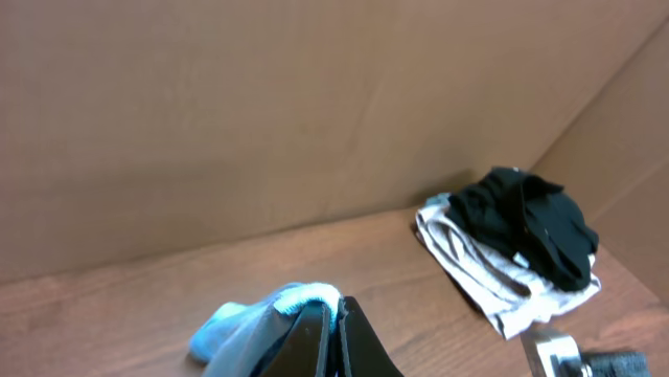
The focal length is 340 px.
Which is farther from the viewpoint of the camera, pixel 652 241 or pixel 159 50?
pixel 652 241

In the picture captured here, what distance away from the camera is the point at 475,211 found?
2.010 feet

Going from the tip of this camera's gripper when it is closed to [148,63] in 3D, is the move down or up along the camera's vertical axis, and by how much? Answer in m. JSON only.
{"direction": "up", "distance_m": 0.151}

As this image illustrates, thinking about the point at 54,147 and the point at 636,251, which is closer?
the point at 54,147

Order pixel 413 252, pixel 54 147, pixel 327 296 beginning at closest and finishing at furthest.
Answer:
pixel 327 296 → pixel 54 147 → pixel 413 252

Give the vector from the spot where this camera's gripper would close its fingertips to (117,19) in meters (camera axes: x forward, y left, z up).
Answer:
(0.180, 0.178, 0.173)

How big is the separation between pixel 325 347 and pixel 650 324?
94.5 cm

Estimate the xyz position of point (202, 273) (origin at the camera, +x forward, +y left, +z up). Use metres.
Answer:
(0.547, 0.216, -0.136)

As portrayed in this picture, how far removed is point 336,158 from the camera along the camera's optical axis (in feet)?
1.80

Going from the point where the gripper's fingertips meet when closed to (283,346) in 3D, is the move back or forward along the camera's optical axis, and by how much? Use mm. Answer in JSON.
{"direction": "back", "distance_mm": 31}

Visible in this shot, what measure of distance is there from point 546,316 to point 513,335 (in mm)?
65

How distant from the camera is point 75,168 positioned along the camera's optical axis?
36.6 centimetres

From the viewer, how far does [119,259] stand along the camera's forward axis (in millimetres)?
518

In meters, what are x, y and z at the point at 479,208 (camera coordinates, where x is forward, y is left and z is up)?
(0.612, -0.259, -0.035)

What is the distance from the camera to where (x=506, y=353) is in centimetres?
57.4

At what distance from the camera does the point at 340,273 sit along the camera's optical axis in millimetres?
609

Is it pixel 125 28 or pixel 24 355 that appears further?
pixel 24 355

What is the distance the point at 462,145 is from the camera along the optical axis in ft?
2.27

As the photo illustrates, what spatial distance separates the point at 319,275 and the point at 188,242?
0.741ft

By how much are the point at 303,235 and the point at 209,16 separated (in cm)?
42.8

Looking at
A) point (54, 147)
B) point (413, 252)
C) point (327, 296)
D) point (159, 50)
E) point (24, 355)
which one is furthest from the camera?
point (413, 252)

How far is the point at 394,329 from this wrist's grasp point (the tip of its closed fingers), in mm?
512

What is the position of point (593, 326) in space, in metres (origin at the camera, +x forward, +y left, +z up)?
(0.656, -0.503, -0.266)

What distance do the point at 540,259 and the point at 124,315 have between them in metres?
0.65

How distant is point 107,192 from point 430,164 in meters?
0.55

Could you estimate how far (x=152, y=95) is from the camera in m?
0.34

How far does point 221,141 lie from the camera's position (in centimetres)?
42.1
